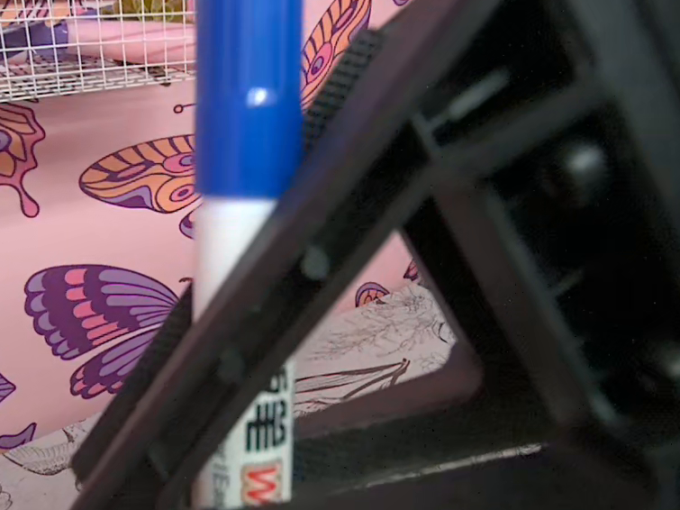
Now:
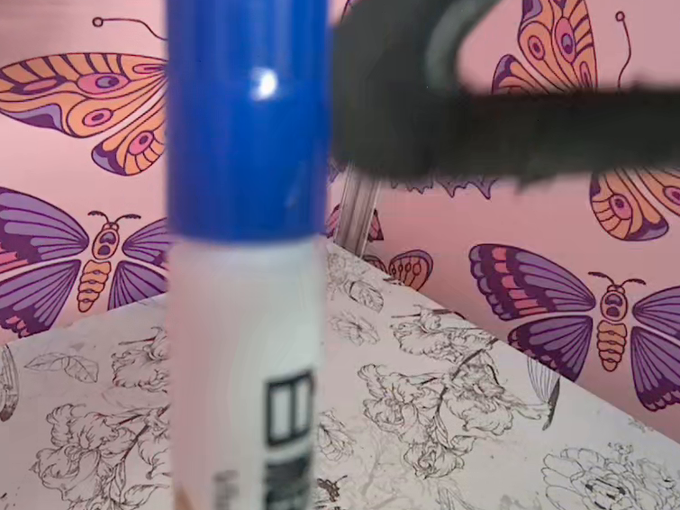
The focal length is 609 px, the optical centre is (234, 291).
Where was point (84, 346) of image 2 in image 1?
hidden
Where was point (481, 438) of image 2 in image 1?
hidden
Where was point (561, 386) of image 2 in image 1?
hidden
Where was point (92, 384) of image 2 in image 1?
hidden
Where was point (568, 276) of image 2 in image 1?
hidden
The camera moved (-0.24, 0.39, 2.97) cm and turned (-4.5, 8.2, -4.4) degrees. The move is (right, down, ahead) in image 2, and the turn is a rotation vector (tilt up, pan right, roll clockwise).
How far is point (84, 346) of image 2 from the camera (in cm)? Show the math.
Same point in image 1: hidden, so can't triangulate
Estimated depth ≈ 58.6 cm
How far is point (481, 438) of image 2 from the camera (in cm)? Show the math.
Same point in image 1: hidden, so can't triangulate
Estimated depth ≈ 55.2 cm
